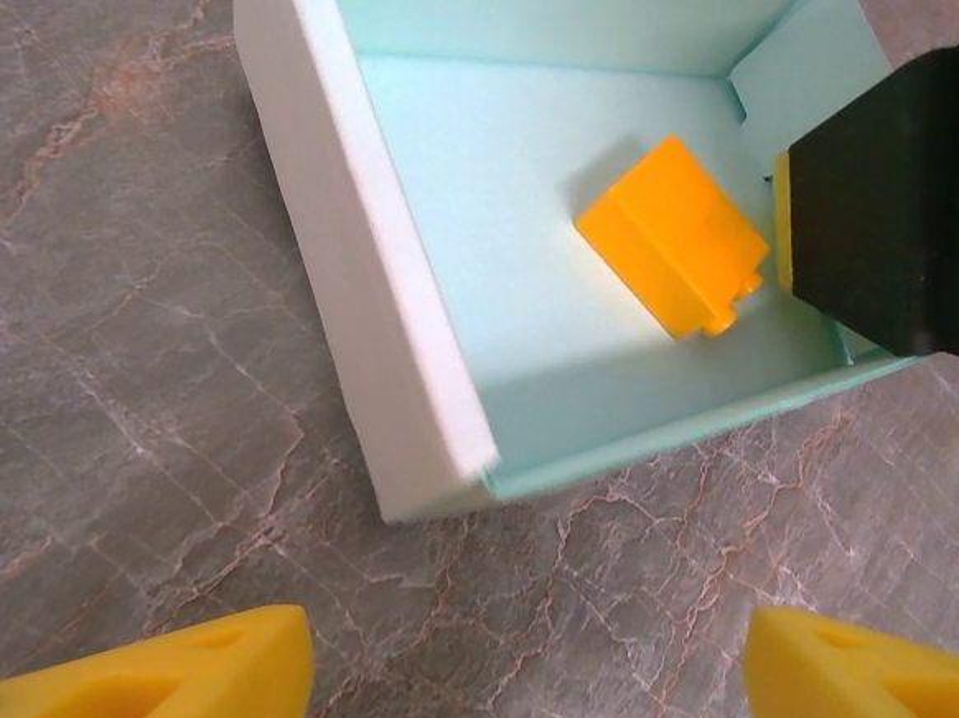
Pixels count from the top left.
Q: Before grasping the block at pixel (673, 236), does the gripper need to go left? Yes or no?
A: no
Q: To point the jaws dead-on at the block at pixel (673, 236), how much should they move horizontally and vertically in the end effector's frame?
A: 3.3 cm to the right, 4.0 cm up
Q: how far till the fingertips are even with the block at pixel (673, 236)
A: 8.1 cm
